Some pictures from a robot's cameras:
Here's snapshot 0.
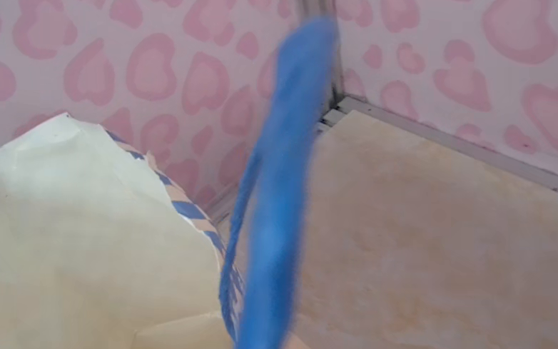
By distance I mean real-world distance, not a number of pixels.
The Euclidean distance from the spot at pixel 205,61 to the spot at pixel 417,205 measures 29.0 cm.
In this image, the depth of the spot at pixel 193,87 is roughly 59.6 cm.
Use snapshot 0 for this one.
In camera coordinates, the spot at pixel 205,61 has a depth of 59.3 cm.
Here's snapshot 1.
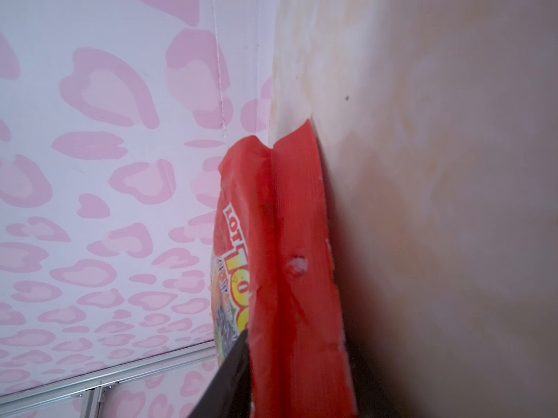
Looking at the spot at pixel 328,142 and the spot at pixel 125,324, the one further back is the spot at pixel 125,324.
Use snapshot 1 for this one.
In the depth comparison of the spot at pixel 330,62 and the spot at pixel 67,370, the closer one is the spot at pixel 330,62.
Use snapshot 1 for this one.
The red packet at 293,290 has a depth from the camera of 7.5 cm.
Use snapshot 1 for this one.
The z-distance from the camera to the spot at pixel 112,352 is 55.4 cm.
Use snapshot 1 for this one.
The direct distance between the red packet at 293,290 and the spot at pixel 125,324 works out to 53.7 cm.
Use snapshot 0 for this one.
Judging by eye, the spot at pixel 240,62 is 63.1 cm from the camera.
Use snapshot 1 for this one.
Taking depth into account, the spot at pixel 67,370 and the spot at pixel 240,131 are 68.2 cm apart.
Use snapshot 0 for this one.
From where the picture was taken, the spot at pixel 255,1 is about 61.1 cm away.
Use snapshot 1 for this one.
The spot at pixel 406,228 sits 5.8 cm from the camera.
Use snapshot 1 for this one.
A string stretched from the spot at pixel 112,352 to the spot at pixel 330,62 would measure 70.9 cm.
